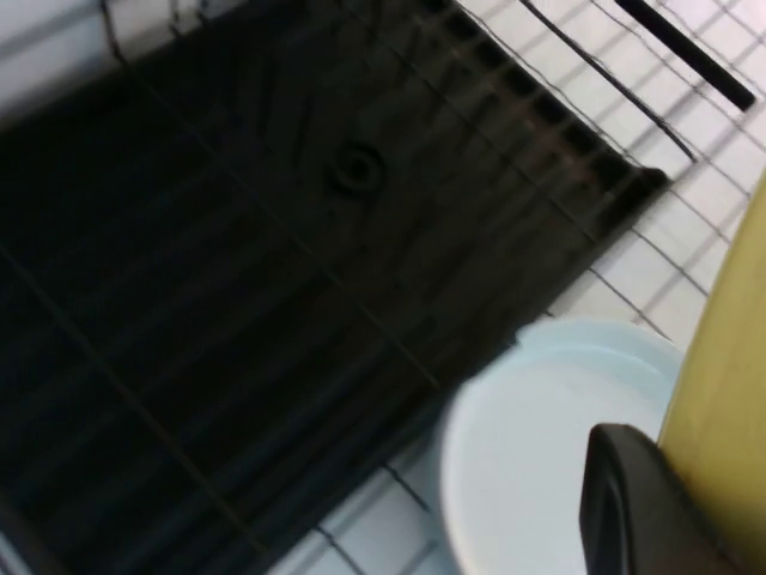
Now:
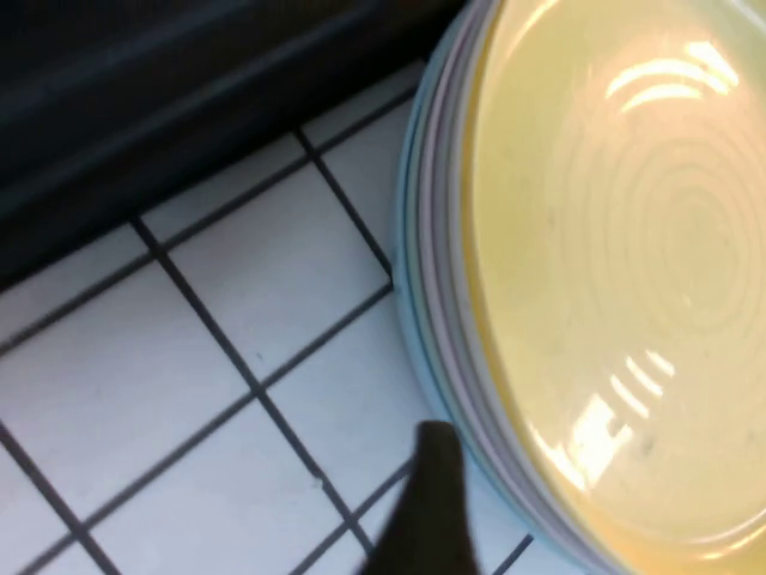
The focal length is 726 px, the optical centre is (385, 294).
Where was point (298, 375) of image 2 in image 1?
out of view
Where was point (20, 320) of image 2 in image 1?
out of view
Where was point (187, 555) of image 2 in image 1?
out of view
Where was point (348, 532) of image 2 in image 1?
out of view
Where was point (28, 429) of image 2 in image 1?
out of view
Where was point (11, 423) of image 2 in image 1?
out of view
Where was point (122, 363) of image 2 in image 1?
out of view
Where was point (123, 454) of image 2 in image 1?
out of view
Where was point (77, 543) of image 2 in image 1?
out of view
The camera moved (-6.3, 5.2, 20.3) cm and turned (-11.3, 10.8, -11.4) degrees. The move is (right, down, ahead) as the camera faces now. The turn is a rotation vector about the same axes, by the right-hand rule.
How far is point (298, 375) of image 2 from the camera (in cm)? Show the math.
Same point in image 1: out of view, so can't triangulate
Depth ~ 22.3 cm
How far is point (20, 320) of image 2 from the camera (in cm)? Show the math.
Same point in image 1: out of view, so can't triangulate
Depth ~ 19.2 cm
